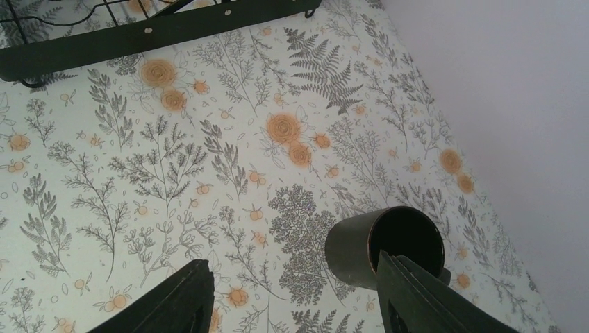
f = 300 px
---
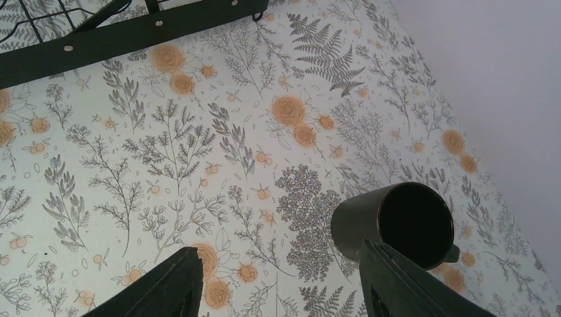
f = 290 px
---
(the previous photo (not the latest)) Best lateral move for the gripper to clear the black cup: left.
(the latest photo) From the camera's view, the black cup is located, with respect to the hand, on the right.
